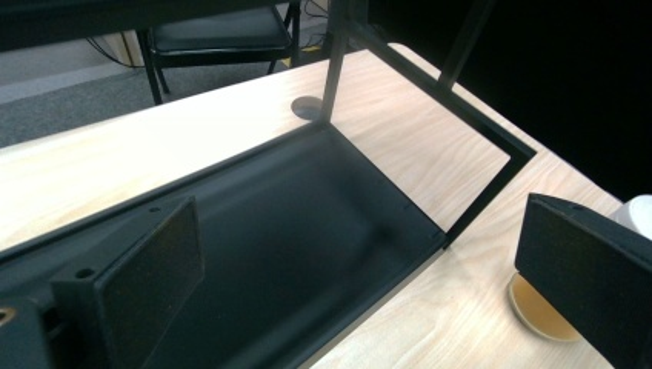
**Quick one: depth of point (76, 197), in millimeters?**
303 millimeters.

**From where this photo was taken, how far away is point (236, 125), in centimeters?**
39.6 centimeters.

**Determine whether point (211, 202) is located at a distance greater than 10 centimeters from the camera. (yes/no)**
Yes.

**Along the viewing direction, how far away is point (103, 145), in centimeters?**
34.6 centimeters.

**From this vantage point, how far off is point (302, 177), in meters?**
0.354 meters.

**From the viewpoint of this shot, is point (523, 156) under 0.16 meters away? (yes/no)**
No.

